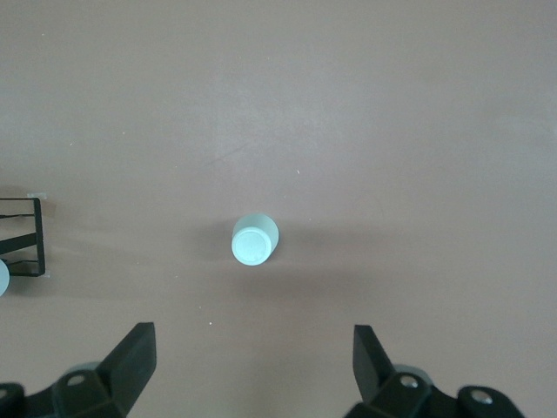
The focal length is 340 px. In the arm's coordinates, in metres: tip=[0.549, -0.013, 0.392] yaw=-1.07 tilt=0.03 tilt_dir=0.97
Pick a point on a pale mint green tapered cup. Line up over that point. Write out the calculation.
Pale mint green tapered cup: pixel (256, 231)
Where the gripper would land: (274, 225)
Offset right in the picture ≈ -0.024 m
Offset up in the picture ≈ 0.003 m
Picture right, in the arm's axes = (cos(yaw), sin(yaw)) = (cos(-1.07), sin(-1.07)) = (0.480, -0.877)
Picture up, in the arm's axes = (-sin(yaw), cos(yaw)) = (0.877, 0.480)
Move = offset right × picture right + offset up × picture up = -0.024 × (0.480, -0.877) + 0.003 × (0.877, 0.480) = (-0.009, 0.022) m
Goal = tip + move = (0.549, -0.013) + (-0.009, 0.022) = (0.540, 0.009) m
Length of the move = √((-0.009)² + 0.022²) = 0.024 m
Lined up before the move (within 0.02 m)? 0.024 ≥ 0.02, so no
